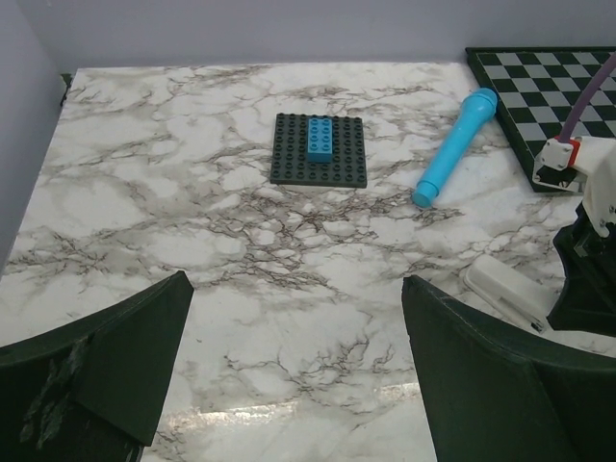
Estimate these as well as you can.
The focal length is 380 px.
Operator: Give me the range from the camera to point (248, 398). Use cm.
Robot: 35.9 cm
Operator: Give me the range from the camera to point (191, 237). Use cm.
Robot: 45.1 cm
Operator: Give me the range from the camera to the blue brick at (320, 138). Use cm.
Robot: 50.6 cm
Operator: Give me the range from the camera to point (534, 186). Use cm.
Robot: 50.8 cm
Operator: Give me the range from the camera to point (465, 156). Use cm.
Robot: 54.3 cm
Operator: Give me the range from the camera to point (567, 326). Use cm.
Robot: 34.4 cm
